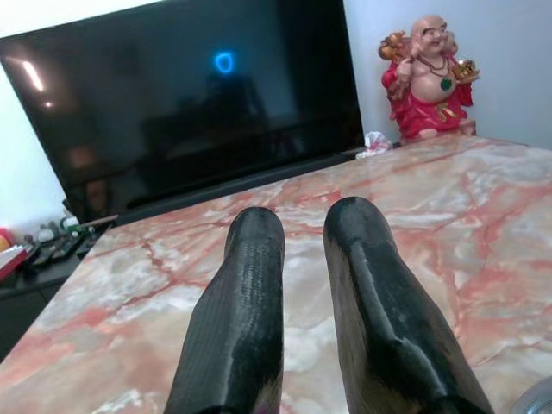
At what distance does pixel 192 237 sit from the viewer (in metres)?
0.641

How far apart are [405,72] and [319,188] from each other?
659 millimetres

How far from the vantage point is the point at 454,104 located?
1.220 metres

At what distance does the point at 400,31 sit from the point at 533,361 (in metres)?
1.306

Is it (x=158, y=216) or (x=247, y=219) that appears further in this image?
(x=158, y=216)

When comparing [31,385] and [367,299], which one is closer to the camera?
[367,299]

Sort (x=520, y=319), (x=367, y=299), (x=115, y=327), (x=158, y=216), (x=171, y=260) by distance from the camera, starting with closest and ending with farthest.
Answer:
1. (x=367, y=299)
2. (x=520, y=319)
3. (x=115, y=327)
4. (x=171, y=260)
5. (x=158, y=216)

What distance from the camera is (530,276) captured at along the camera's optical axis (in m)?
0.342

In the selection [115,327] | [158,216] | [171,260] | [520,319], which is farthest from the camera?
[158,216]

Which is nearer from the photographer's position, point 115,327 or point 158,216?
point 115,327

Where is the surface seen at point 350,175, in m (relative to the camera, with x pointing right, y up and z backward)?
(0.154, 0.061, -0.750)

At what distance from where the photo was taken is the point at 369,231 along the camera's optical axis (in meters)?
0.087

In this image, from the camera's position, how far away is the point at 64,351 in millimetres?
413

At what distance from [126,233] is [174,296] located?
35.7cm

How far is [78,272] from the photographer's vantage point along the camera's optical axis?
620mm

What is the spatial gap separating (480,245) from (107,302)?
0.500m

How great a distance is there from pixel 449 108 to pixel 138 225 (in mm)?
1081

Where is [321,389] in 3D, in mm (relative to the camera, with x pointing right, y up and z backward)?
(35, -151, -282)

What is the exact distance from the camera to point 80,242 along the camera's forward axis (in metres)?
1.203

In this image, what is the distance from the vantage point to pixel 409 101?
3.927 ft

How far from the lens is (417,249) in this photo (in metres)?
0.432

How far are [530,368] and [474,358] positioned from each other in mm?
36

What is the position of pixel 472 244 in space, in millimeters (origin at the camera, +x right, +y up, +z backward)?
(232, -49, -414)
